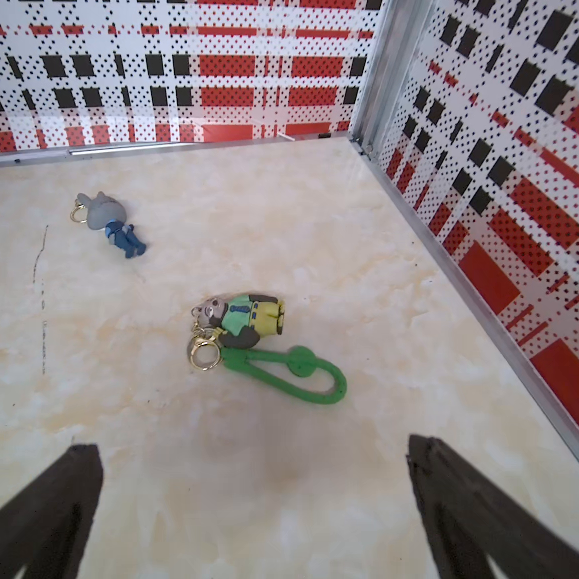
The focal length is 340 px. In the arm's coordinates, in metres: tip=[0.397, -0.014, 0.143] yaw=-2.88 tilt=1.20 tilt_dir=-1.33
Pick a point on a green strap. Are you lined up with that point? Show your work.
Green strap: pixel (301, 360)
Where the gripper would land if lowered vertically: (240, 538)
Error right in the picture ≈ 0.042 m
Error up in the picture ≈ 0.102 m
Picture right, in the arm's axes = (cos(yaw), sin(yaw)) = (cos(-2.88), sin(-2.88)) = (-0.966, -0.259)
Picture up, in the arm's axes = (-sin(yaw), cos(yaw)) = (0.259, -0.966)
Move = error right · picture right + error up · picture up = 0.042 · (-0.966, -0.259) + 0.102 · (0.259, -0.966) = (-0.014, -0.109) m
New position = tip + move = (0.397, -0.014) + (-0.014, -0.109) = (0.383, -0.123) m
Length of the move = √((-0.014)² + (-0.109)²) = 0.110 m
Lined up (within 0.02 m)? 0.110 ≥ 0.02, so no
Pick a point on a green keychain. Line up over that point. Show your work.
Green keychain: pixel (231, 323)
Where the gripper would land if lowered vertically: (240, 538)
Error right in the picture ≈ -0.012 m
Error up in the picture ≈ 0.121 m
Picture right, in the arm's axes = (cos(yaw), sin(yaw)) = (cos(-2.88), sin(-2.88)) = (-0.966, -0.259)
Picture up, in the arm's axes = (-sin(yaw), cos(yaw)) = (0.259, -0.966)
Move = error right · picture right + error up · picture up = -0.012 · (-0.966, -0.259) + 0.121 · (0.259, -0.966) = (0.043, -0.114) m
New position = tip + move = (0.397, -0.014) + (0.043, -0.114) = (0.440, -0.128) m
Length of the move = √(0.043² + (-0.114)²) = 0.122 m
Lined up to begin with (within 0.02 m)? 0.122 ≥ 0.02, so no
